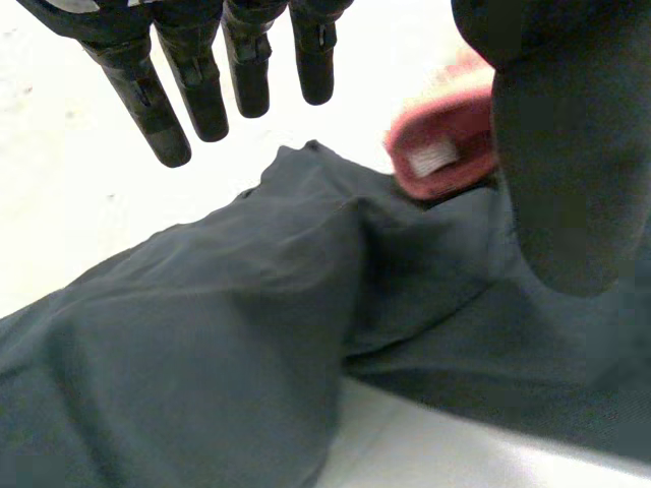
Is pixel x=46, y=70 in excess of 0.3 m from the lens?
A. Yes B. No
A

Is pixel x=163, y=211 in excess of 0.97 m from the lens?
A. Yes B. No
B

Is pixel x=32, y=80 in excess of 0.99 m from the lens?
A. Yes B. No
B

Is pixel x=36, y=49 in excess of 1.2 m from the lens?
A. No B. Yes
A

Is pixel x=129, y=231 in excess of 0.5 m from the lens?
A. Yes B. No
A

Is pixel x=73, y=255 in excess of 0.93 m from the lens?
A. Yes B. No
B

